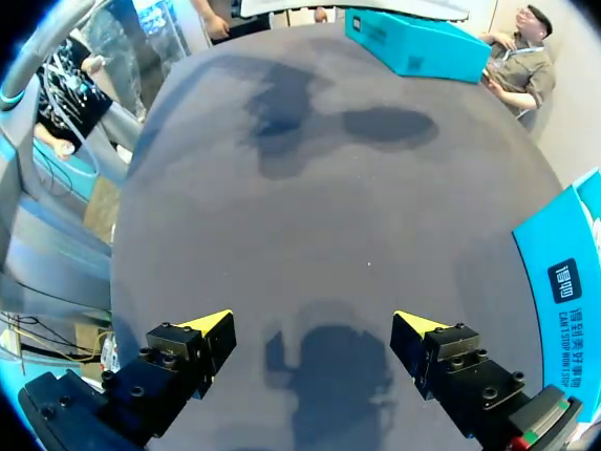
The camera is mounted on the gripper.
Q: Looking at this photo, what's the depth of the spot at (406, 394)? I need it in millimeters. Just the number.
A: 167
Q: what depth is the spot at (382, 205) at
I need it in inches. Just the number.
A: 10.3
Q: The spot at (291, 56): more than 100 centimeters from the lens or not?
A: No
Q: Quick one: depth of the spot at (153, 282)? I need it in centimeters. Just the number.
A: 25.6
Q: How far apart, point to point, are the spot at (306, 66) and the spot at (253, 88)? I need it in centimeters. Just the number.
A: 14.4
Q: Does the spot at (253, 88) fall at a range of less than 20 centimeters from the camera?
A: No
